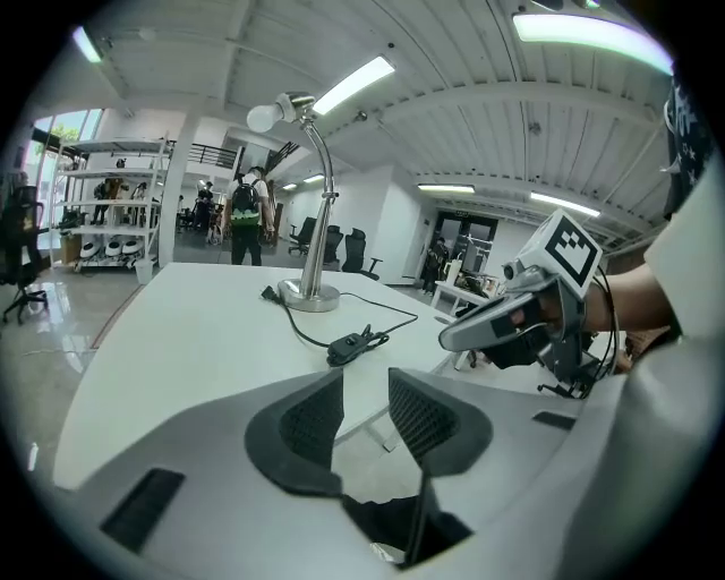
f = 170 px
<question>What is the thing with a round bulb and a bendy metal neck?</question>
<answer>A desk lamp.</answer>
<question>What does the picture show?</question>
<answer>A fisheye view over a gripper's jaws shows a white table with a metal lamp and its cord, a second hand-held gripper on the right, and a large workspace with people, shelves and office chairs behind.</answer>
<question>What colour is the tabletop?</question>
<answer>The tabletop is white.</answer>
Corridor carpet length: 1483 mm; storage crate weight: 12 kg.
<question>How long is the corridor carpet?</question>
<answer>1483 mm.</answer>
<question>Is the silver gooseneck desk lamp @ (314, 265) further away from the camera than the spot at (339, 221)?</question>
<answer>no</answer>
